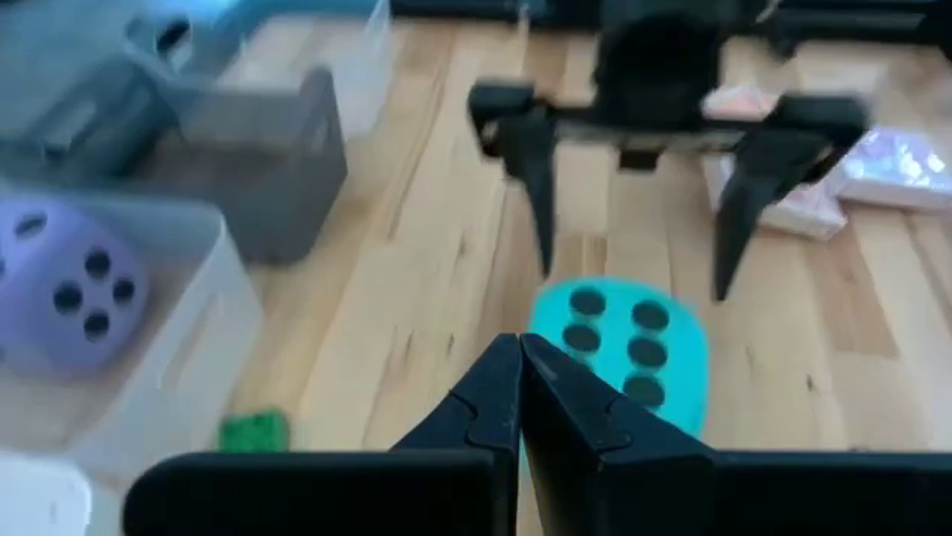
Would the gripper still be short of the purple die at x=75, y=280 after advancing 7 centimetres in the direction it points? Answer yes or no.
Yes

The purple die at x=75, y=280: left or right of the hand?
Left

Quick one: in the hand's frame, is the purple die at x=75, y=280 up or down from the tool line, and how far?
Down 4.0 centimetres

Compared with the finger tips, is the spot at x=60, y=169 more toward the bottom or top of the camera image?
Top

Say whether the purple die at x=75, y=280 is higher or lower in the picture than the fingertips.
Higher

